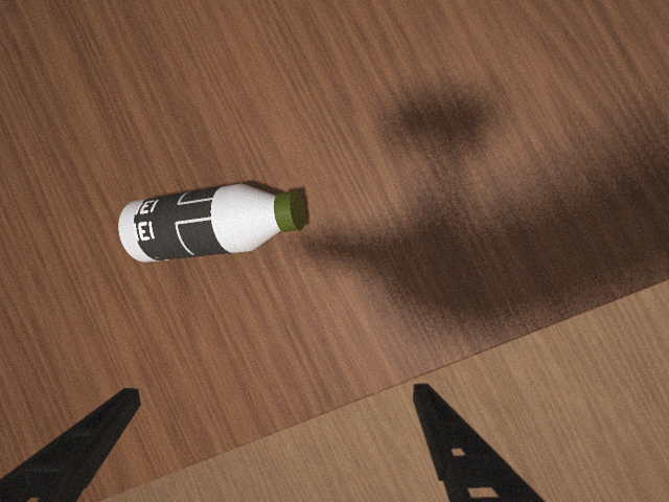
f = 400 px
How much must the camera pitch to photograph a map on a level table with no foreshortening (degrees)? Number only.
17
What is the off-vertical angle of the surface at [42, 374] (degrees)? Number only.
90
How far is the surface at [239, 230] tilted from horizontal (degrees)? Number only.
36
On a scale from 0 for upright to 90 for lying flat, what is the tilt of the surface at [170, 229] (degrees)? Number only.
82
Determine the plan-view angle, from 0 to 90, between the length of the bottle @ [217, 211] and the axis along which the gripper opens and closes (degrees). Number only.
6
